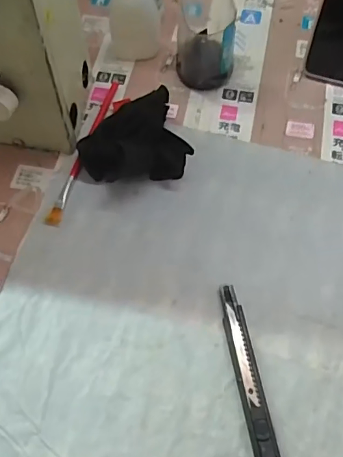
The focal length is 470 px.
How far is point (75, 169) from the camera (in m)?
0.388
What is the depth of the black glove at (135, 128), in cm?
37.4
